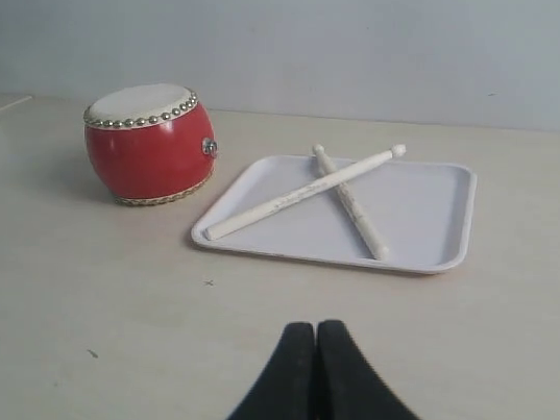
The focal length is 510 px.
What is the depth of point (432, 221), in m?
0.498
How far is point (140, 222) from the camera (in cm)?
56.4
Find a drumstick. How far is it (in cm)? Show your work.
Location: (357, 169)
Edge pixels: (205, 236), (404, 149)
Span in pixels = √((404 − 205)² + (236 − 149)²) = 217 px
Real span ≈ 23.3 cm
Distance = focal length × real span ÷ span in pixels = 510 × 23.3 ÷ 217 = 54.8 cm
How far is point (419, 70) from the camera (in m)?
0.670
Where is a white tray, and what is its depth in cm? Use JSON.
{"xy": [419, 203], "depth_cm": 52.8}
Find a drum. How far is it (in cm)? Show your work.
Location: (151, 144)
Edge pixels: (90, 159), (212, 129)
Span in pixels = √((212 − 90)² + (159 − 129)²) = 126 px
Real span ≈ 13.7 cm
Distance = focal length × real span ÷ span in pixels = 510 × 13.7 ÷ 126 = 55.5 cm
